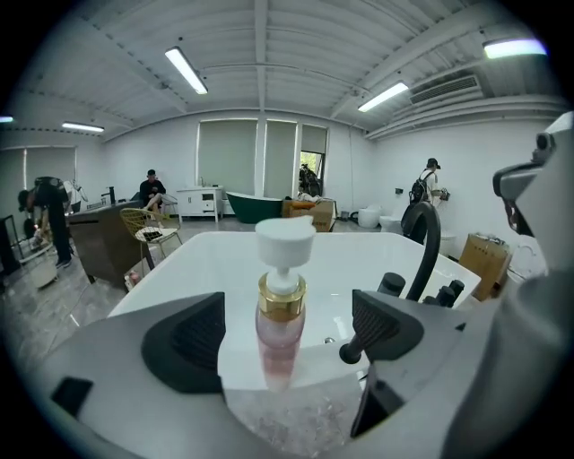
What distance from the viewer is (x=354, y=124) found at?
277.2cm

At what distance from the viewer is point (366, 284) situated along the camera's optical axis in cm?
84.3

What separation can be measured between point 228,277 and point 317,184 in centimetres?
310.8

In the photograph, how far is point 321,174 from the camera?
3485 millimetres

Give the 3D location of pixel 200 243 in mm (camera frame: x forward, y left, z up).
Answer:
(658, 485, -83)

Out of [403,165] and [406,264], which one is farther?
[403,165]

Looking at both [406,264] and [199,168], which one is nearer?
[406,264]

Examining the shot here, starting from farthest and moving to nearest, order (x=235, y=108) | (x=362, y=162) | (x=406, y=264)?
(x=362, y=162) > (x=235, y=108) > (x=406, y=264)

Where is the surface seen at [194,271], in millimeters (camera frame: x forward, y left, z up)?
(533, 438, -199)

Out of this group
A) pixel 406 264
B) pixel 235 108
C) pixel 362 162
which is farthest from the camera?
pixel 362 162

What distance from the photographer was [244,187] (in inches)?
127.52

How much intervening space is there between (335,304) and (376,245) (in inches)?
19.65

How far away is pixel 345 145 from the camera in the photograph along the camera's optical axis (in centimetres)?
315.1

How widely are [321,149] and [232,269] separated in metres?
3.626

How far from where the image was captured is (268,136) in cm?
296.0

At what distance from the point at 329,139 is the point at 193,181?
142.91 inches

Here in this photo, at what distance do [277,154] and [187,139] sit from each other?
233.3 centimetres

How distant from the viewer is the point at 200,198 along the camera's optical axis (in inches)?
102.55

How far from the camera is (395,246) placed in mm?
854

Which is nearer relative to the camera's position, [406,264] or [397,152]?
[406,264]

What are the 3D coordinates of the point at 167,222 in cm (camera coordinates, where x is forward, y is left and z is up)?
(253.3, 285.6, 12.7)

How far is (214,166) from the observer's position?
2921mm

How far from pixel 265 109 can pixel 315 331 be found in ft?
12.899
